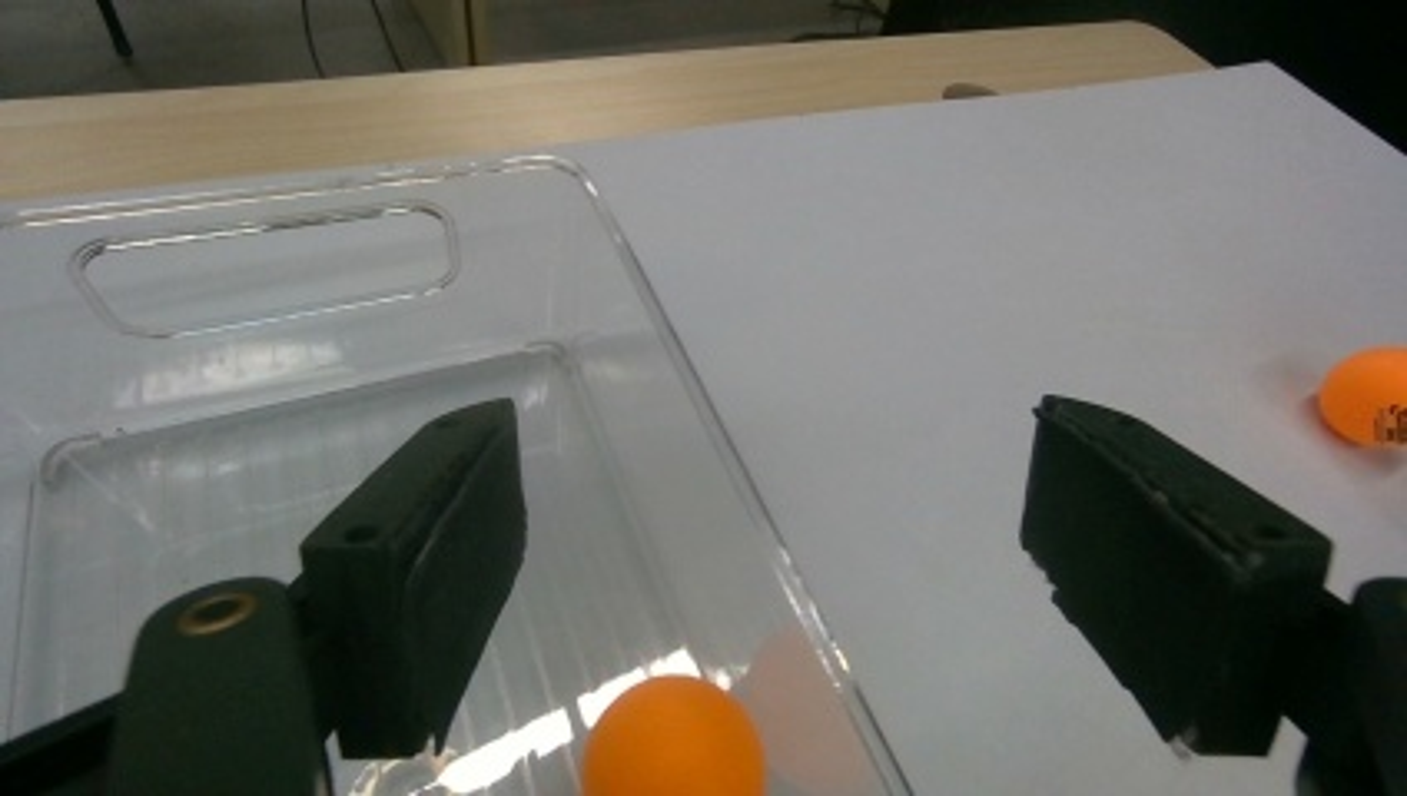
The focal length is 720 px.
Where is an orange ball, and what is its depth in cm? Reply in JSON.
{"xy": [1365, 383], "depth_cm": 27.7}
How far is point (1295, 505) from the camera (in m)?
0.271
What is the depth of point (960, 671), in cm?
21.1
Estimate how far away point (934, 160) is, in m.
0.367
